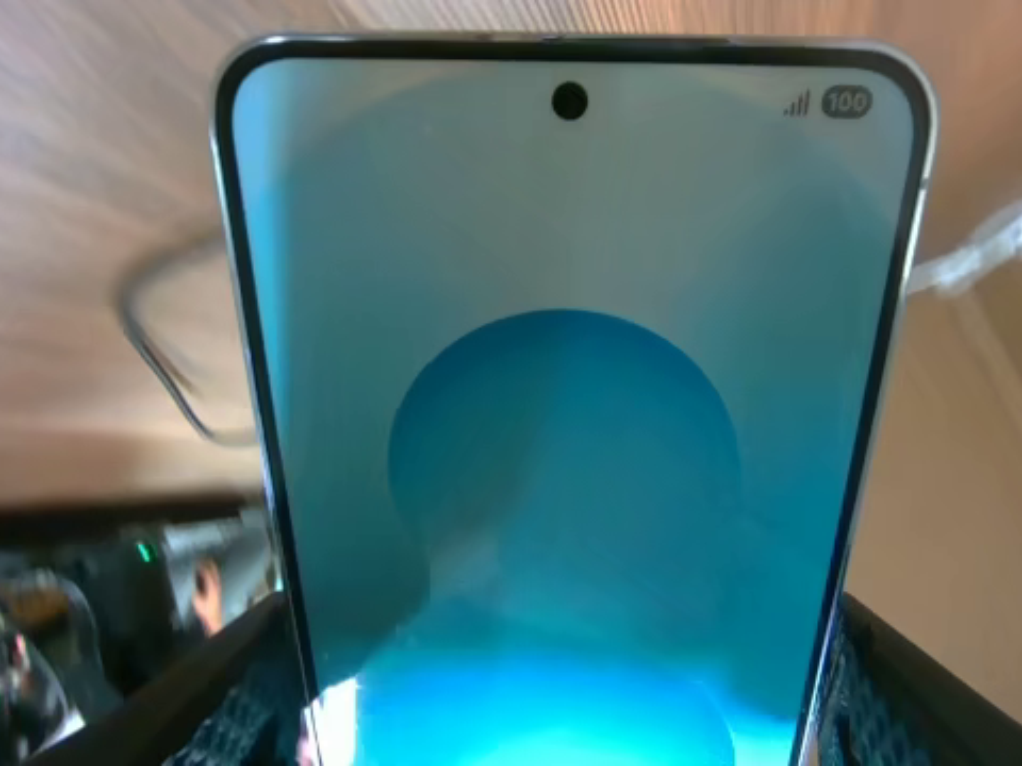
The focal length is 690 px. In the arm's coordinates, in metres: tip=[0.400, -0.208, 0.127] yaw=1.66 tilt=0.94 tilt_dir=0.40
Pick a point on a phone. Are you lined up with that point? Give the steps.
Phone: at (573, 230)
Going straight down, the gripper lands at: (560, 629)
Error right in the image: about 0.017 m
Error up in the image: about 0.037 m
Image right, in the arm's axes = (cos(yaw), sin(yaw)) = (cos(1.66), sin(1.66)) = (-0.089, 0.996)
Image up, in the arm's axes = (-sin(yaw), cos(yaw)) = (-0.996, -0.089)
Move = error right * image right + error up * image up = 0.017 * (-0.089, 0.996) + 0.037 * (-0.996, -0.089) = (-0.038, 0.014) m
Goal = tip + move = (0.400, -0.208) + (-0.038, 0.014) = (0.362, -0.194) m
Distance to move = sqrt((-0.038)^2 + 0.014^2) = 0.040 m
Lined up (within 0.02 m)? 0.040 >= 0.02, so no
